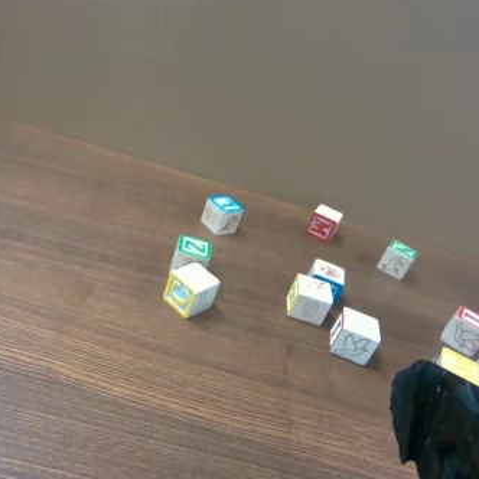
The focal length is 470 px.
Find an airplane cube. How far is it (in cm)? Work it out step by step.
Position in the image: (357, 328)
Edges: (346, 359), (364, 315)
Apparent size = sqrt((364 - 346)**2 + (359 - 315)**2) = 48 px
Actual size ~ 3.9 cm
Depth = focal length * actual size / apparent size = 470 * 3.9 / 48 = 38.2 cm
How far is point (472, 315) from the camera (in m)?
0.435
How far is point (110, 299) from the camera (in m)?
0.374
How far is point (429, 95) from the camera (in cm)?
54.8
